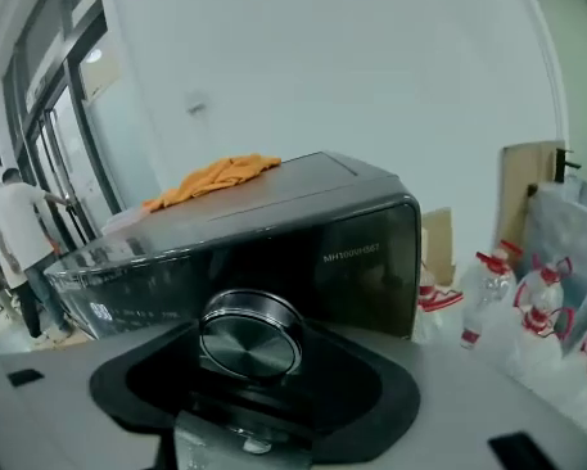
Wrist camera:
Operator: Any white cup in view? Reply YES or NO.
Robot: NO
Operator: For this photo, is pixel (x=288, y=50) or the dial closer to the camera?
Robot: the dial
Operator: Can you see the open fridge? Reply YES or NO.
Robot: NO
Operator: Tell me the distance from the viewpoint to pixel (x=210, y=337).
Robot: approximately 9.3 cm
